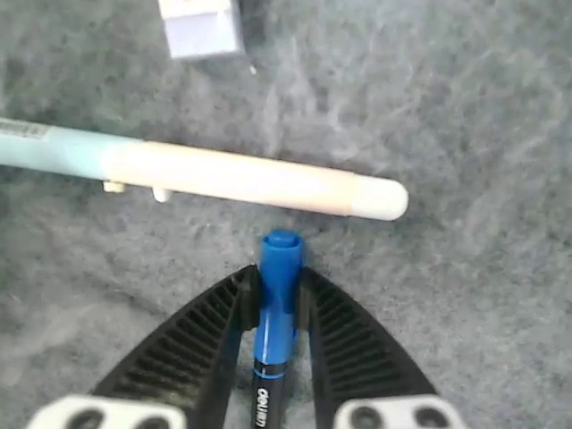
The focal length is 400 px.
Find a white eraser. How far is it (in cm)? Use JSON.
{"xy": [200, 22], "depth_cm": 9.8}
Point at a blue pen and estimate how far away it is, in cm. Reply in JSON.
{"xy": [278, 268], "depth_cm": 11.8}
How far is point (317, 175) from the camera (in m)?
0.110
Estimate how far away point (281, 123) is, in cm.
11.2
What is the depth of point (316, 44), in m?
0.105
